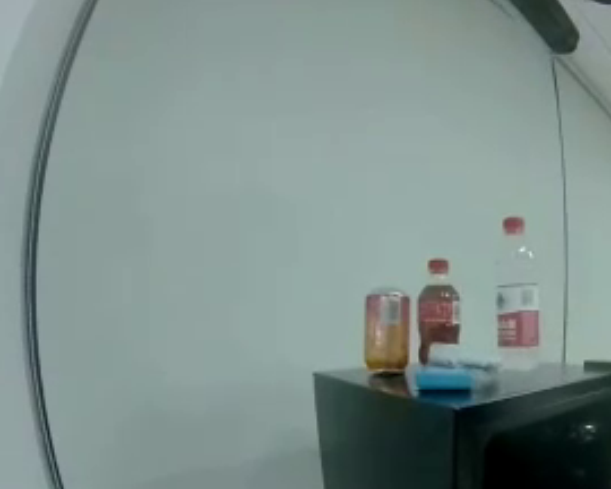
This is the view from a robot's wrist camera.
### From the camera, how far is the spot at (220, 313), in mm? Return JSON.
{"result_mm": 724}

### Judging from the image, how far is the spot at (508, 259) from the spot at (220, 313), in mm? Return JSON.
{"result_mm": 550}

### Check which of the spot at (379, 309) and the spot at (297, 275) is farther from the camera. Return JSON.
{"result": "spot at (297, 275)"}

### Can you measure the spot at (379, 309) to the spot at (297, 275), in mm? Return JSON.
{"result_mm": 362}

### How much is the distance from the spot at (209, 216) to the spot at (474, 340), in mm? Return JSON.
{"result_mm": 798}

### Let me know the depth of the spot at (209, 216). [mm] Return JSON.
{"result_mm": 761}

